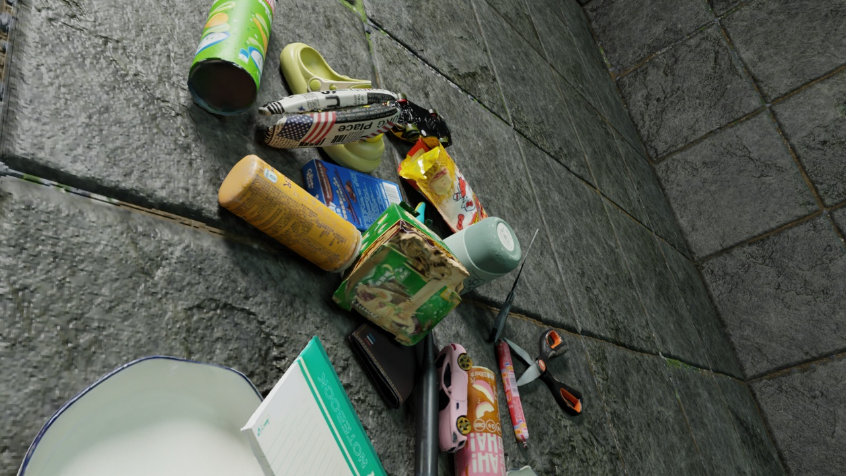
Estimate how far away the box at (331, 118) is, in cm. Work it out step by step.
Edges: (259, 111), (403, 96)
Physical span across the view ≈ 16.4 cm
Span in the image = √((403 - 259)² + (111 - 96)²) = 145 px
Focal length ≈ 610 px
Distance = focal length × physical span / span in the image = 610 × 16.4 / 145 = 69.0 cm
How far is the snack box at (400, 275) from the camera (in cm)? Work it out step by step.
Edges: (423, 223), (343, 308)
Physical span across the view ≈ 13.1 cm
Span in the image = √((423 - 343)² + (308 - 223)²) = 117 px
Distance = focal length × physical span / span in the image = 610 × 13.1 / 117 = 68.3 cm
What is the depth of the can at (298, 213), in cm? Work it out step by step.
Edges: (227, 173), (355, 258)
Physical span across the view ≈ 15.5 cm
Span in the image = √((355 - 227)² + (258 - 173)²) = 154 px
Distance = focal length × physical span / span in the image = 610 × 15.5 / 154 = 61.4 cm
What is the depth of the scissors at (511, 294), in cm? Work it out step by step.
Edges: (536, 230), (494, 344)
Physical span across the view ≈ 17.5 cm
Span in the image = √((536 - 494)² + (344 - 230)²) = 121 px
Distance = focal length × physical span / span in the image = 610 × 17.5 / 121 = 88.2 cm
